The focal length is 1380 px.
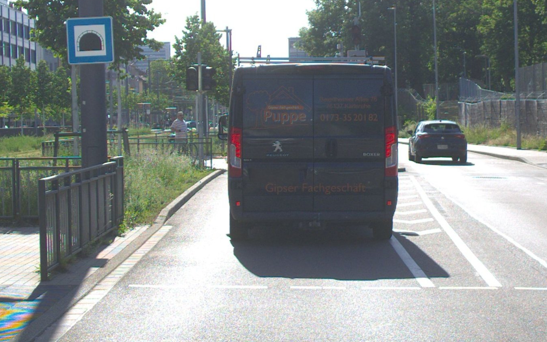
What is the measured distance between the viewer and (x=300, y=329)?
33.6 ft

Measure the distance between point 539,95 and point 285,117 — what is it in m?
51.5

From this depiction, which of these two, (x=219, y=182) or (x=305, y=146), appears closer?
(x=305, y=146)

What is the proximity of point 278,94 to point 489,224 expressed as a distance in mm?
5220

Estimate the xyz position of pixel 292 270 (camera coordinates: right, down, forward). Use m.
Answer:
(0.19, 1.00, 14.07)

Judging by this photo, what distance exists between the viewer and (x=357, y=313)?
36.1ft

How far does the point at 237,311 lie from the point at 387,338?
5.83 feet

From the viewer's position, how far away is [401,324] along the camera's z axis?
34.6 feet

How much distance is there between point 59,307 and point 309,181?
5.22 metres

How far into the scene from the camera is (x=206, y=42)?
2248 inches

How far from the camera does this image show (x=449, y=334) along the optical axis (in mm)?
9992

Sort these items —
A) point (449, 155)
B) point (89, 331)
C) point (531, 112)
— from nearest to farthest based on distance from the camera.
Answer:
point (89, 331), point (449, 155), point (531, 112)

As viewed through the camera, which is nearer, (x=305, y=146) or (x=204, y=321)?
(x=204, y=321)

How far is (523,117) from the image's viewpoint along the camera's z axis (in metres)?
68.5

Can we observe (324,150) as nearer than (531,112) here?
Yes

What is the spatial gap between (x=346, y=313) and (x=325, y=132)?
4.99m

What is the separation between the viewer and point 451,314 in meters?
11.1

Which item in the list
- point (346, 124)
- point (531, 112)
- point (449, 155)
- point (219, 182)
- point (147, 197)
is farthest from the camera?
point (531, 112)

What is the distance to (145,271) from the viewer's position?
13.9 m

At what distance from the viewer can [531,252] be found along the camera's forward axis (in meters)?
15.7

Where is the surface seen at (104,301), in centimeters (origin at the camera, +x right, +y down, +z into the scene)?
(-142, 108, 1165)

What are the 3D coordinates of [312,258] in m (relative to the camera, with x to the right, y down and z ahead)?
(0.43, 0.96, 15.26)

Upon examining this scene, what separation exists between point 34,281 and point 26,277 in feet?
1.53
